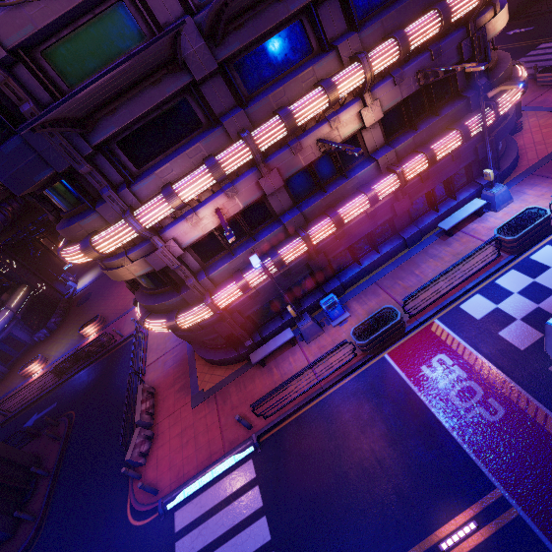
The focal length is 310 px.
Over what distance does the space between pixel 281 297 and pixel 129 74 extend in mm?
11388

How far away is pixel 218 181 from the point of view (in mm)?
11418

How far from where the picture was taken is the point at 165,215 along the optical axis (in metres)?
11.6

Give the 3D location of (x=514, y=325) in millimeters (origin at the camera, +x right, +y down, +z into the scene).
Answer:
(8833, 1801, 11527)

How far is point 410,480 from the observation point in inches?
394

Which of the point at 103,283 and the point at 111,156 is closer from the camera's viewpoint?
the point at 111,156

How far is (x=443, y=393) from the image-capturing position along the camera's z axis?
441 inches

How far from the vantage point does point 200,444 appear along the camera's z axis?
14.8 meters

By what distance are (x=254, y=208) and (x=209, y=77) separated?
5.19 meters

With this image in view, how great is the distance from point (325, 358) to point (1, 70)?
1409 cm

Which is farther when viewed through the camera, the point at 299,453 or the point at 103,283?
the point at 103,283

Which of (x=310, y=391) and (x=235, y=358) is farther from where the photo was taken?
(x=235, y=358)

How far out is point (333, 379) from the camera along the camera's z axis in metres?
13.6

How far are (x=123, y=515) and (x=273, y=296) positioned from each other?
37.9 feet

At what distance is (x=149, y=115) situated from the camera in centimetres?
1092

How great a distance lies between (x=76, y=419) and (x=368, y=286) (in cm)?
2052

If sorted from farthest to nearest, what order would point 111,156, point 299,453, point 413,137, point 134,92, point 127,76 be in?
point 413,137
point 299,453
point 111,156
point 134,92
point 127,76

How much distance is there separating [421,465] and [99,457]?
16.5 m

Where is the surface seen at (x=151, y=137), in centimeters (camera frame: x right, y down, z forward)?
(-455, -509, 1141)

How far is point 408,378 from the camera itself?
12.2 meters

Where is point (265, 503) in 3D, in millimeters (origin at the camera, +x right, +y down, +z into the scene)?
(-378, 8183, 11772)

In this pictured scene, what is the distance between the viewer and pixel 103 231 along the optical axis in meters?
11.4

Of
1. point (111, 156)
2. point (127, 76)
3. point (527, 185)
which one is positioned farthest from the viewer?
point (527, 185)
